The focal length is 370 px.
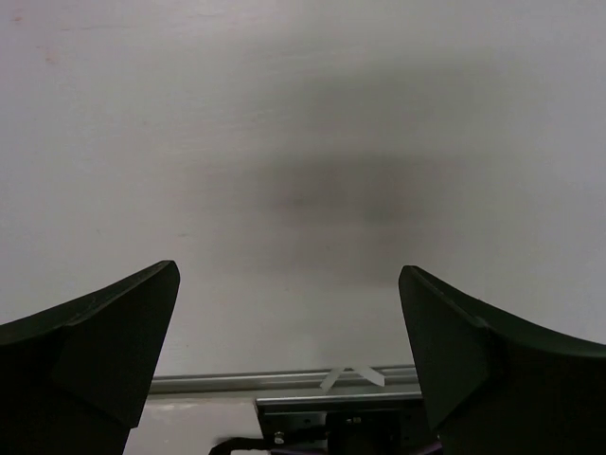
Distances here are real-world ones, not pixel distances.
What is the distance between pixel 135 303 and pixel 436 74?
18.9cm

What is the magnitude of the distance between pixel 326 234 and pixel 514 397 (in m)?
0.195

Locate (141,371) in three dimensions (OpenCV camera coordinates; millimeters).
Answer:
(-52, 44, 119)

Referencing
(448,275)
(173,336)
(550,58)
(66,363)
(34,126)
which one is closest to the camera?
(66,363)

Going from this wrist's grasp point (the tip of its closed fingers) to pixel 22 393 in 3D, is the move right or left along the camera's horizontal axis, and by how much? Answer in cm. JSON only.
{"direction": "left", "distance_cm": 4.6}

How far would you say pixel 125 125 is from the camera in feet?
0.733

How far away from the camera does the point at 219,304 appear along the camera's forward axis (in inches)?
11.82

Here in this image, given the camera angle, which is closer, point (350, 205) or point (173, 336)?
point (350, 205)

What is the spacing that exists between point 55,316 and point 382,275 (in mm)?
226

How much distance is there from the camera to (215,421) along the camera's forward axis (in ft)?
1.242

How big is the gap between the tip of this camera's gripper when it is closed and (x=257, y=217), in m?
0.113

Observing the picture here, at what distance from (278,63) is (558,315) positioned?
0.289 metres

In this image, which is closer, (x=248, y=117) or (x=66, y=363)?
(x=66, y=363)

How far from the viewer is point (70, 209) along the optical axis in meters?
0.255

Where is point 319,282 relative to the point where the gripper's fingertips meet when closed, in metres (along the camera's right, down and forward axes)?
(0.019, 0.022, 0.136)

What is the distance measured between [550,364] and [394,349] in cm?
27.8

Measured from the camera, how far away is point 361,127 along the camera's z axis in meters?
0.221

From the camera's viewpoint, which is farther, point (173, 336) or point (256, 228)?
point (173, 336)

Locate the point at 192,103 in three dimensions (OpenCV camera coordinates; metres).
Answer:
(-0.065, -0.075, 0.216)

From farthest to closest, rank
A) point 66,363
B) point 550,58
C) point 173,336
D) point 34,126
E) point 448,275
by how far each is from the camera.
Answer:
point 173,336 → point 448,275 → point 34,126 → point 550,58 → point 66,363

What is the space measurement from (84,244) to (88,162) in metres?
0.068

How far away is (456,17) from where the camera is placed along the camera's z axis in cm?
18.9

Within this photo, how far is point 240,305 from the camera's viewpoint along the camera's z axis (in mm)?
300

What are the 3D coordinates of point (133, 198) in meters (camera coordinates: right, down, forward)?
(-0.115, -0.023, 0.250)

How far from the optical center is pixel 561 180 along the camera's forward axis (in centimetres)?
23.6

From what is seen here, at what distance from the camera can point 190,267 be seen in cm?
28.0

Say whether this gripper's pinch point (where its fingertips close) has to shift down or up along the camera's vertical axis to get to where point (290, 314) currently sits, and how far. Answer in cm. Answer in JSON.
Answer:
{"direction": "down", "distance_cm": 5.0}
